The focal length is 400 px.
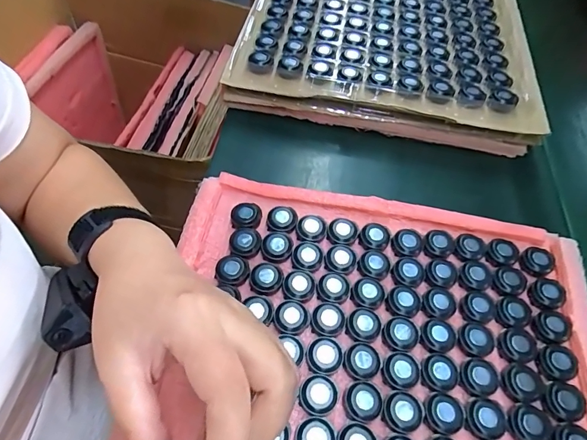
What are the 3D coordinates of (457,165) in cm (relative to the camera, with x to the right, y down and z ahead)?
(20.4, -6.9, 50.1)

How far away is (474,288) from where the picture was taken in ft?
1.216

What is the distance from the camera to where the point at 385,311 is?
1.173ft

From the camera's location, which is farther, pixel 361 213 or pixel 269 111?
pixel 269 111

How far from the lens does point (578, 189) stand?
53.5 cm

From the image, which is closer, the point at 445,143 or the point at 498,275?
the point at 498,275

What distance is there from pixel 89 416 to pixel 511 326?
360 millimetres

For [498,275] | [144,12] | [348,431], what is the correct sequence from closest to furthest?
[348,431] < [498,275] < [144,12]

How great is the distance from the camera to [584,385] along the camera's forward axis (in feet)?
1.082

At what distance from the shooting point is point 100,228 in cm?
25.1

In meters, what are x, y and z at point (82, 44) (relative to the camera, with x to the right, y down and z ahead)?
(-0.502, -0.417, 0.928)

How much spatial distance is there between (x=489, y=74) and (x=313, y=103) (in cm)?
23.0

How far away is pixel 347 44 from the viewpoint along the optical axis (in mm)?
515

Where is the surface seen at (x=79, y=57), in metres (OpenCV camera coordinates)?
(-0.512, -0.389, 0.933)

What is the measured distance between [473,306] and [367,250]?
0.342 feet

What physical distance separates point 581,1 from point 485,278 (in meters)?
1.179

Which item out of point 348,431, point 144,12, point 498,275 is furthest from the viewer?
point 144,12

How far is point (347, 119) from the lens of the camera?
491 millimetres

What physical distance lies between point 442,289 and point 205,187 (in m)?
0.251

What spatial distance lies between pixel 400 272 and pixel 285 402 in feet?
0.733

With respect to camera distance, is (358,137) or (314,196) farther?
(358,137)

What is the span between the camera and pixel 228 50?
85.5 cm

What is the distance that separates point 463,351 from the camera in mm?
341
